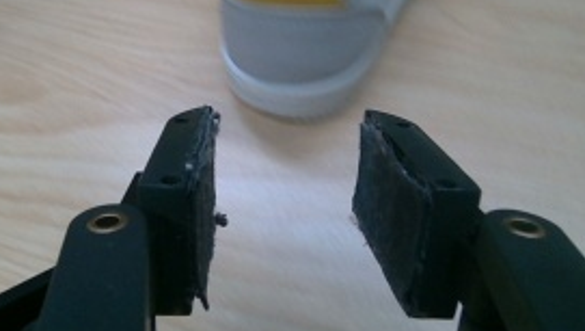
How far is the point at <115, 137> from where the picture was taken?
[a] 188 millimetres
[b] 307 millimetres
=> a
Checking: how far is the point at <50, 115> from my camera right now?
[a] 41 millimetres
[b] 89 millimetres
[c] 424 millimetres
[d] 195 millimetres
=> d
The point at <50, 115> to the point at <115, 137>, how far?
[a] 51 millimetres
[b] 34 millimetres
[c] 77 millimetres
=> b
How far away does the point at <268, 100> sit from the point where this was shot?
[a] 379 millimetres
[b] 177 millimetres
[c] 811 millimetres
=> b
